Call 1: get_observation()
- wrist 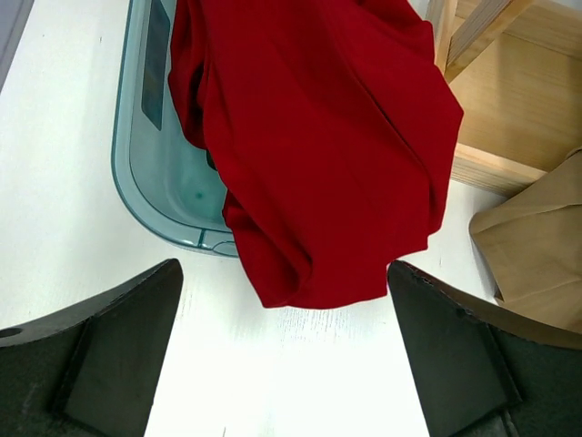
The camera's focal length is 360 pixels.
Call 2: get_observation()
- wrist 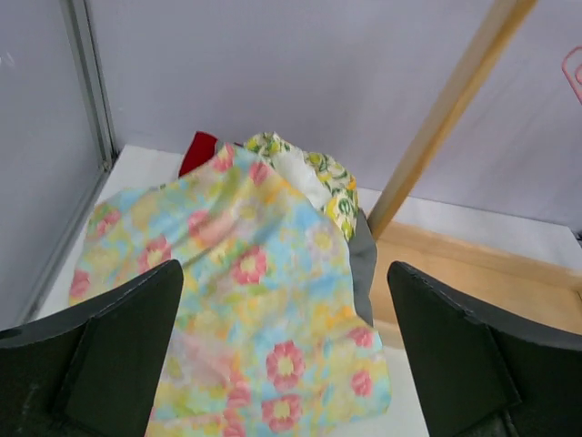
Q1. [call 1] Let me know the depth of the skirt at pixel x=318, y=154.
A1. 288 millimeters

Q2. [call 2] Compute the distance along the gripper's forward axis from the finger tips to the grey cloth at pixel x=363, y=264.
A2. 178 millimeters

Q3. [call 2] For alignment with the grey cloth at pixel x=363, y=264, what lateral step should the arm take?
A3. right: 94 millimeters

